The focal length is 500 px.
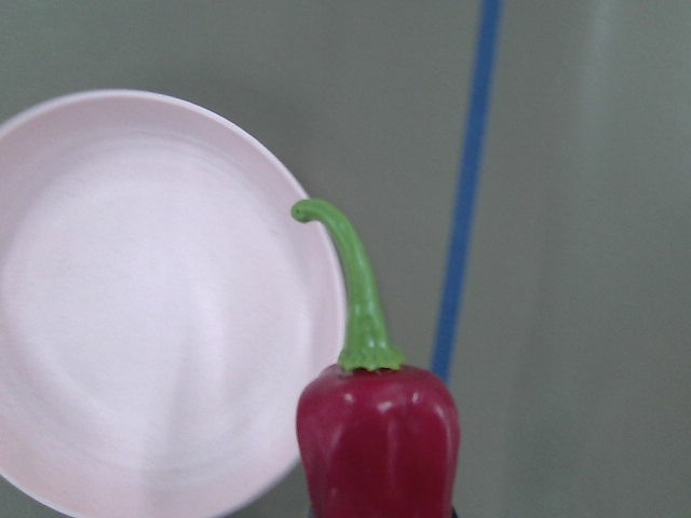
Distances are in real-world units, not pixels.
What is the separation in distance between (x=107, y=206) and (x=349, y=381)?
184mm

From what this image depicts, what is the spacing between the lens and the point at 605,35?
251 mm

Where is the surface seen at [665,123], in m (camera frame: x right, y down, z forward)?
(0.161, -0.069, 0.250)

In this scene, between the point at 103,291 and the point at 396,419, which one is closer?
the point at 396,419

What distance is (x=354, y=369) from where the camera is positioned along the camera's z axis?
130 millimetres

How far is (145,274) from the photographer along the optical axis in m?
0.25

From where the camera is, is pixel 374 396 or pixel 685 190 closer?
pixel 374 396

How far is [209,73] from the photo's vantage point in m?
0.26

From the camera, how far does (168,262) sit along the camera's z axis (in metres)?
0.25

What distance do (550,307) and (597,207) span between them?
55mm

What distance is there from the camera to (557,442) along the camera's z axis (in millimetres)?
255

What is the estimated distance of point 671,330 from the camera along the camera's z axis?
9.93 inches

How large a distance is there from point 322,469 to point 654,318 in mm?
209

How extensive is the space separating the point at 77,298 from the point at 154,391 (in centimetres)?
6.1

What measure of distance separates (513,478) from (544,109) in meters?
0.19

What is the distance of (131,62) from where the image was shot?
25.8cm

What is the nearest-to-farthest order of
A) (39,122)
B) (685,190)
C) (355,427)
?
(355,427), (39,122), (685,190)

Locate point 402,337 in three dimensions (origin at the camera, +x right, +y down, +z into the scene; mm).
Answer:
(29, 39, 257)

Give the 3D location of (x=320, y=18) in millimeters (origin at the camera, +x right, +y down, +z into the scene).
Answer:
(-13, -124, 255)

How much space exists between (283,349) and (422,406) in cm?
11.0

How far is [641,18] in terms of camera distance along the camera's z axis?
9.84 inches

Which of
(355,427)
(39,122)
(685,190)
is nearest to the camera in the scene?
(355,427)

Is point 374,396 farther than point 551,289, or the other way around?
point 551,289
